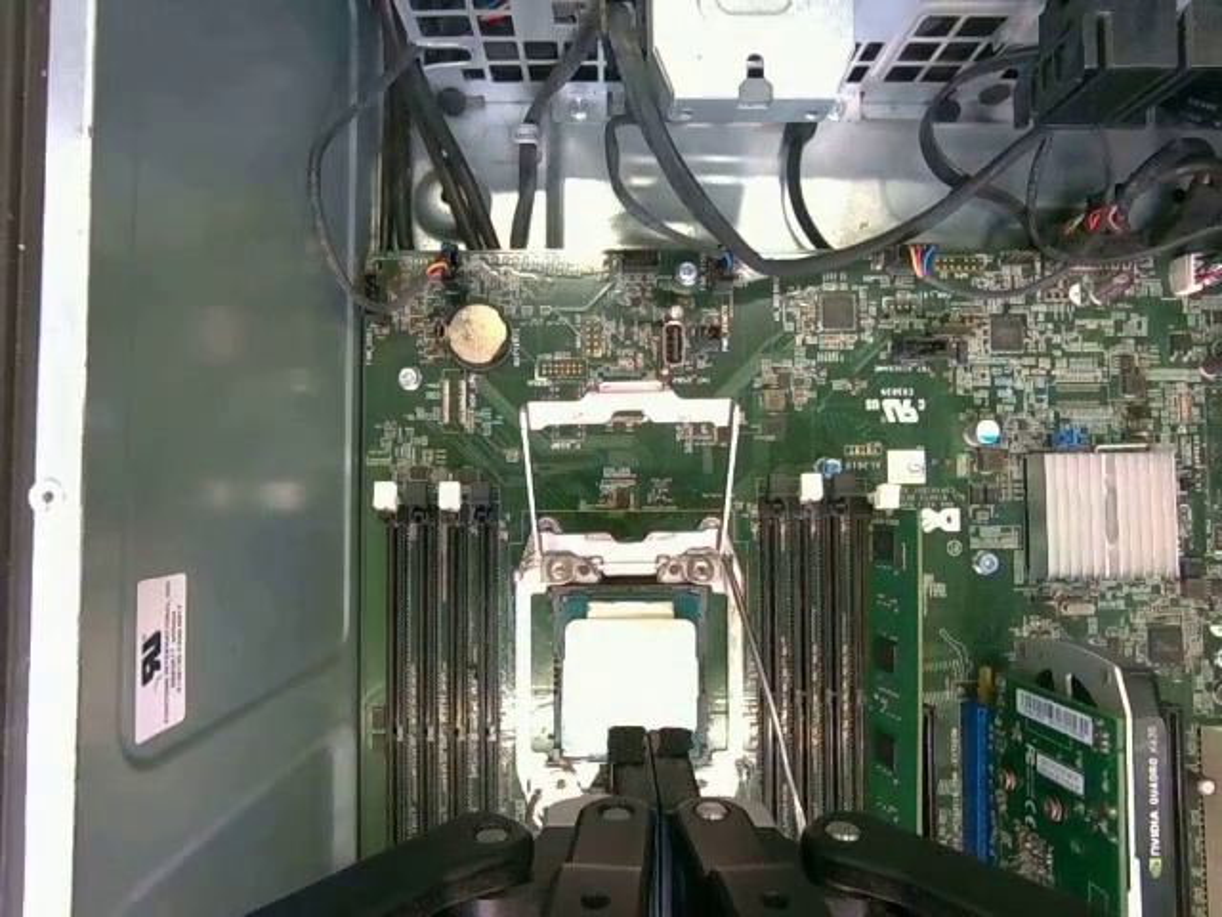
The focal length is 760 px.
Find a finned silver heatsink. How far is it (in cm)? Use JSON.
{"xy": [1100, 507], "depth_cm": 24.7}
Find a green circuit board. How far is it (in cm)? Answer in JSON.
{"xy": [863, 377], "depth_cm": 25.8}
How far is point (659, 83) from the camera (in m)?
0.18
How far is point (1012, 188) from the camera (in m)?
0.26
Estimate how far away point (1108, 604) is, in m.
0.25
